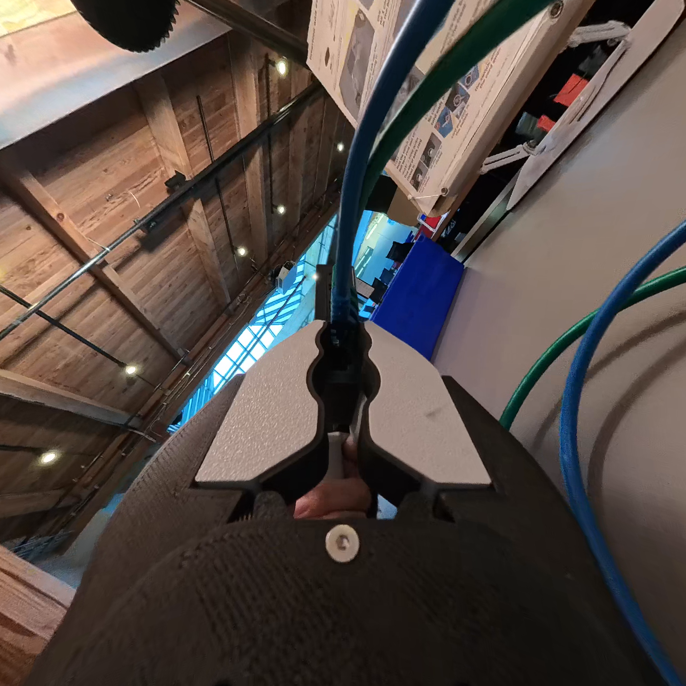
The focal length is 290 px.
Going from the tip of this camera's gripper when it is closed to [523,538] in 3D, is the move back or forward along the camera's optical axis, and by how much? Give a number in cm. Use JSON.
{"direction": "back", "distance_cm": 9.0}

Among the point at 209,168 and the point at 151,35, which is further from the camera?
the point at 209,168

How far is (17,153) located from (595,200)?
10.610 ft

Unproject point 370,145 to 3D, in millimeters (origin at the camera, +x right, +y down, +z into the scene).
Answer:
(8, -55, 81)

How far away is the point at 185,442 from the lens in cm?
7.2

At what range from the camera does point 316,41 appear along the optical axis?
21.41 inches

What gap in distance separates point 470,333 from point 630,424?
8.86 inches

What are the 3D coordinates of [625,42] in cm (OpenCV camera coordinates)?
(33.5, -35.7, 34.2)

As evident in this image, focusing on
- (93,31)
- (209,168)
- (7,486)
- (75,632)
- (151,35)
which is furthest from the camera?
(7,486)

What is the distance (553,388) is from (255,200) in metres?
5.29

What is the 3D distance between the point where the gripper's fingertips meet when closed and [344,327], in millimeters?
18

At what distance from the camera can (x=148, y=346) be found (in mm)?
4343

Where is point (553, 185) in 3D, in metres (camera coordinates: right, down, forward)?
(0.246, -0.184, 0.336)

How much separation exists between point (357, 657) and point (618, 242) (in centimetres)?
24.5

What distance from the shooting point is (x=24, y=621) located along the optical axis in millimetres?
525

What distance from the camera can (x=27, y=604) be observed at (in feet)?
1.83

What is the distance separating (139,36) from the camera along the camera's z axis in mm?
923

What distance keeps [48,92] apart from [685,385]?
2002 millimetres

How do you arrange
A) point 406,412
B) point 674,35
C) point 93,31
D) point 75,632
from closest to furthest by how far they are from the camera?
1. point 75,632
2. point 406,412
3. point 674,35
4. point 93,31

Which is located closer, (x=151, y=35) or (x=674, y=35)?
(x=674, y=35)

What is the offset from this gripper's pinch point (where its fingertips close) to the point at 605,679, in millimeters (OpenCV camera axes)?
(34, 52, -107)

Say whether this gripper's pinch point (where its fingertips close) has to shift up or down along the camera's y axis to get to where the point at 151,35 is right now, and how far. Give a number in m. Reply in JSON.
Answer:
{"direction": "up", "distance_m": 1.002}

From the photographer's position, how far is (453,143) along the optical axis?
1.293 ft

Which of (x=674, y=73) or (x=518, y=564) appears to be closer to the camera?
(x=518, y=564)

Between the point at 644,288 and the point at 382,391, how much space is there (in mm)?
127

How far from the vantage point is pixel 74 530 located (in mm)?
4157

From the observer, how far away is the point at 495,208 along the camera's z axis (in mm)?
565
